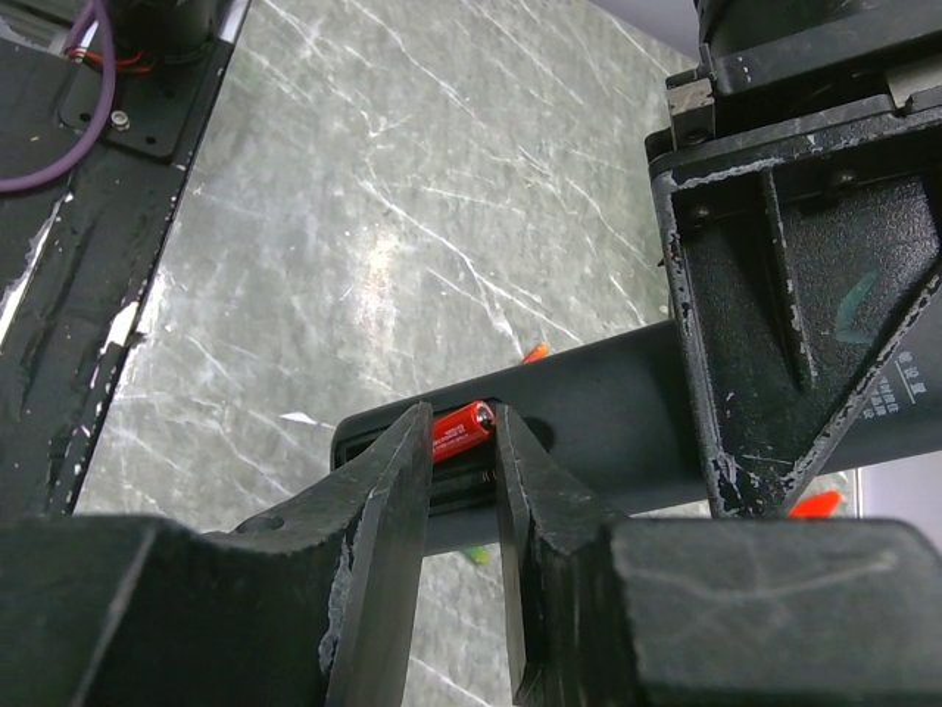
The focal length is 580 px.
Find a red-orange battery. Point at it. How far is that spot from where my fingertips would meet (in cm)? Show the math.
Where the fingertips would meet: pixel (460, 422), depth: about 14.9 cm
Red-orange battery: pixel (465, 427), depth: about 15.2 cm
Ahead = object depth - fingertip depth = 15.2 - 14.9 = 0.3 cm
Right of the fingertips: about 0.1 cm
Down from the fingertips: about 0.2 cm
Total distance = sqrt(ahead^2 + right^2 + down^2) = sqrt(0.3^2 + 0.1^2 + 0.2^2) = 0.4 cm
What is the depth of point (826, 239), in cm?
13.0
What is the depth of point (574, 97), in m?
0.59
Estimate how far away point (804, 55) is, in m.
0.12
